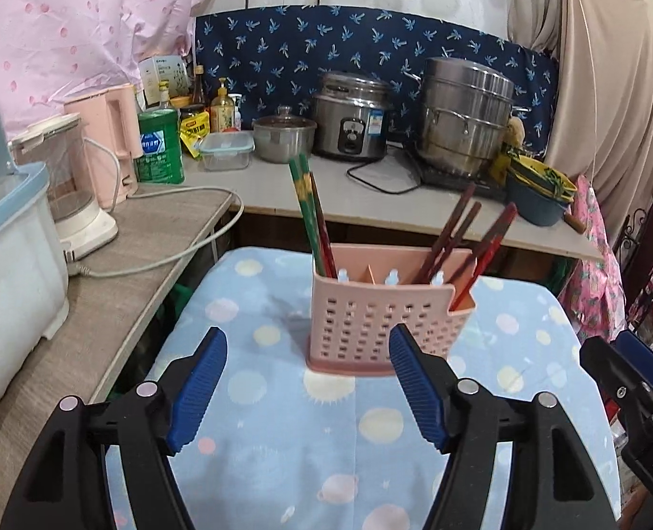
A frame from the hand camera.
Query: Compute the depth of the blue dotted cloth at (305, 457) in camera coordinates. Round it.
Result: Close to 25 cm.
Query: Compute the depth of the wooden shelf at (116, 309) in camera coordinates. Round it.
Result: Close to 29 cm.
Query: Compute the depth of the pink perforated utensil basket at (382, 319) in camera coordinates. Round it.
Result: Close to 28 cm.
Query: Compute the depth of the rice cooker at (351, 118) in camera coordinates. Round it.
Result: Close to 74 cm.
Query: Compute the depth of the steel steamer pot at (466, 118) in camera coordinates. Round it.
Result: Close to 62 cm.
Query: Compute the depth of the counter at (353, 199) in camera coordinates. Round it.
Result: Close to 64 cm.
